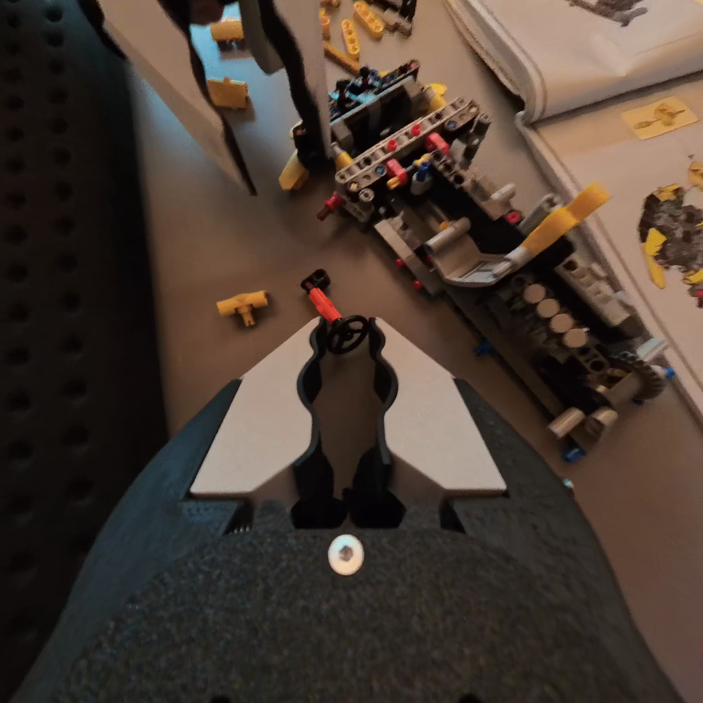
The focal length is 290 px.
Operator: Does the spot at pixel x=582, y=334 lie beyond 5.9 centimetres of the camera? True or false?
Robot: True
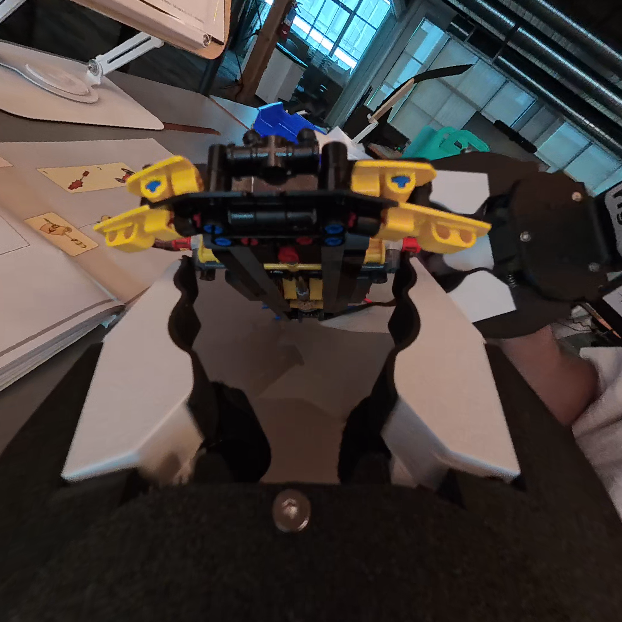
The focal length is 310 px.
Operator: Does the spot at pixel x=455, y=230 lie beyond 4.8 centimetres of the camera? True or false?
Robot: True
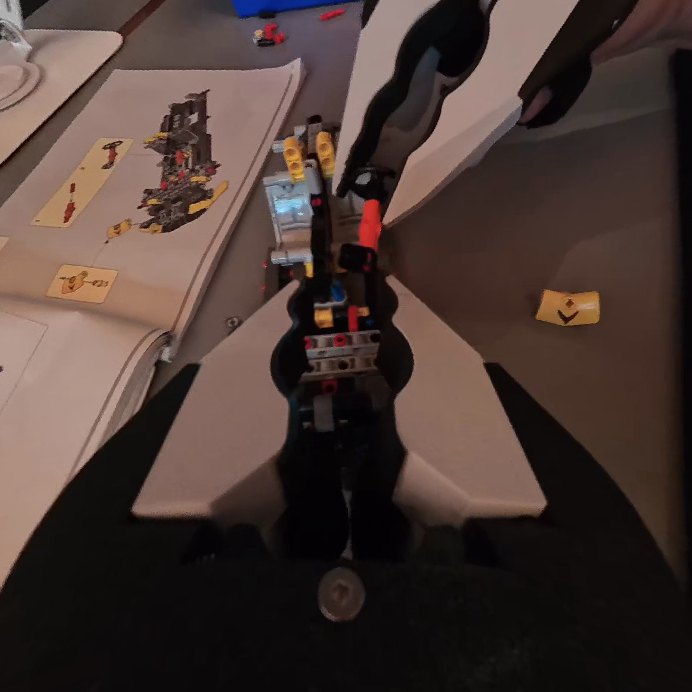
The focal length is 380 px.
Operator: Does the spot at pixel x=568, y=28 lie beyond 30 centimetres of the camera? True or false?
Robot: False
